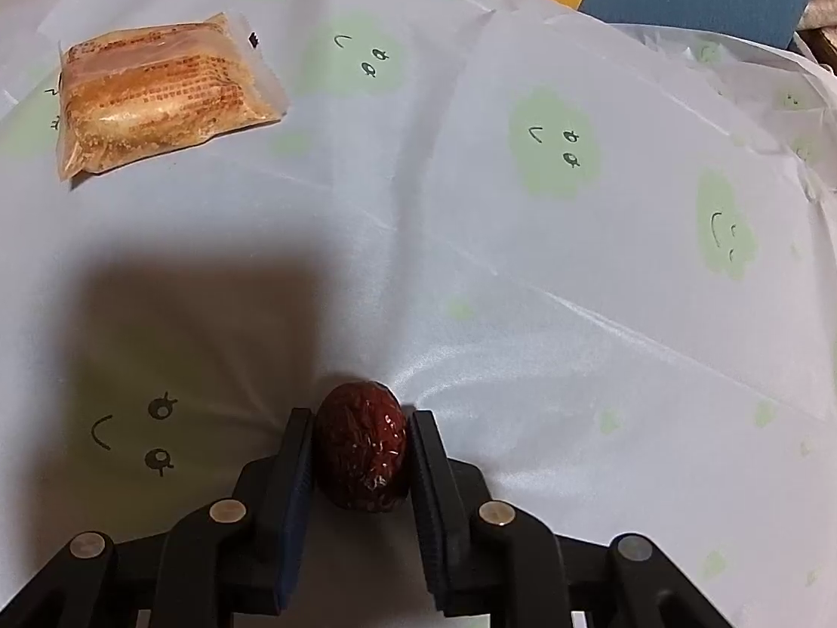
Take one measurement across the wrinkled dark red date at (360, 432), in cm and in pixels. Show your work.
Real size ≈ 3.2 cm
Edge pixels: (360, 380), (360, 511)
Apparent size = 511 - 380 = 131 px
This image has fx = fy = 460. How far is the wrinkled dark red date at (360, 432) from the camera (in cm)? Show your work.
Depth = focal length * real size / apparent size = 460 * 3.2 / 131 = 11.2 cm
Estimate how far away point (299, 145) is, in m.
0.159
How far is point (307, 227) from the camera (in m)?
0.145
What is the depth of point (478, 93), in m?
0.183
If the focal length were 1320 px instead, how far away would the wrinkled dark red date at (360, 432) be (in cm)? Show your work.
Depth = focal length * real size / apparent size = 1320 * 3.2 / 131 = 32.2 cm
